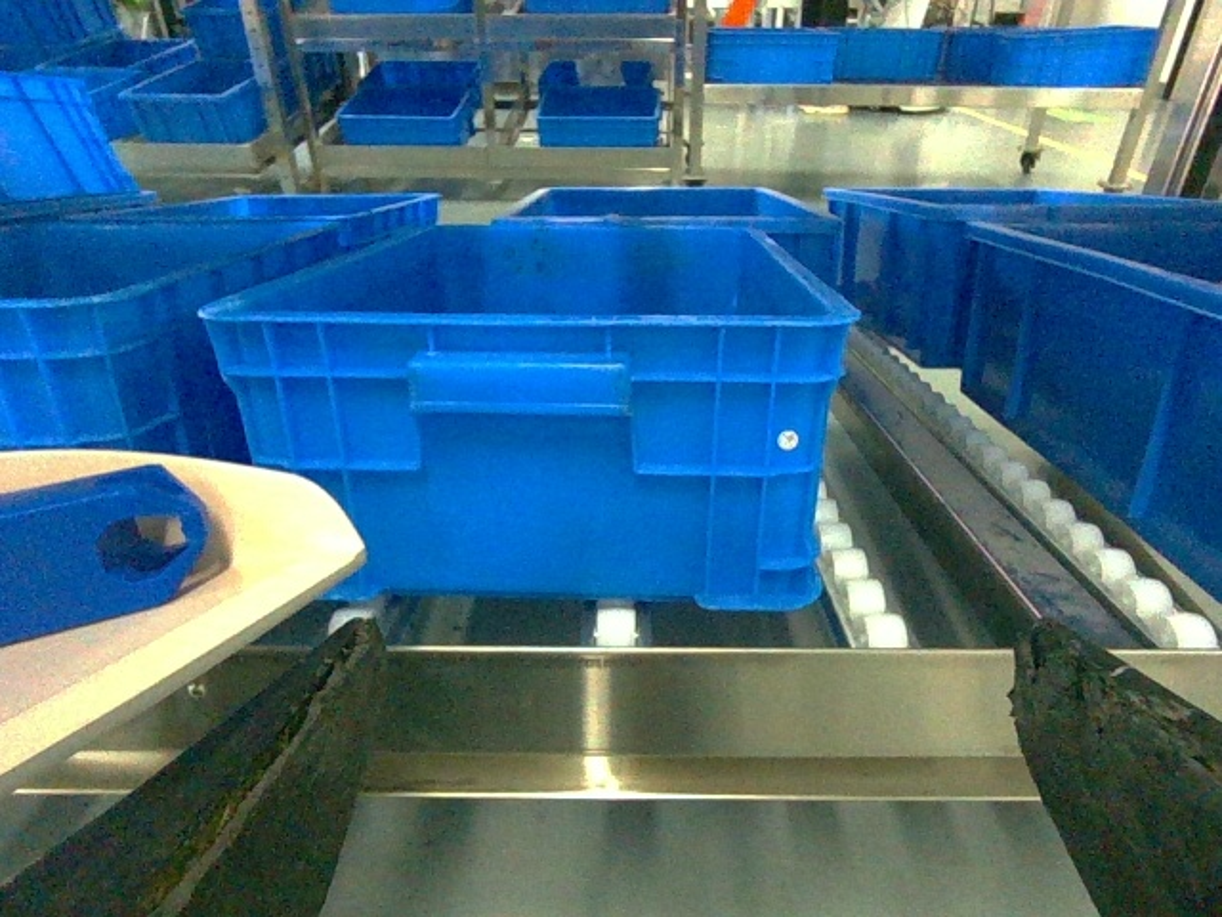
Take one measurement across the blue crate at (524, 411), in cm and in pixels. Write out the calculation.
Real size ≈ 29.4 cm
Edges: (238, 403), (826, 421)
Apparent size = √((826 - 238)² + (421 - 403)²) = 588 px
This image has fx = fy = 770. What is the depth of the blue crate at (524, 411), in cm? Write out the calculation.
Distance = focal length · real size / apparent size = 770 · 29.4 / 588 = 38.5 cm
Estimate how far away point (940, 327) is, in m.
0.82
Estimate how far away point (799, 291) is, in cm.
45.5
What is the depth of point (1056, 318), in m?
0.60
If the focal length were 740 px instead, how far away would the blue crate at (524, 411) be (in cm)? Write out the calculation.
Distance = focal length · real size / apparent size = 740 · 29.4 / 588 = 37.0 cm
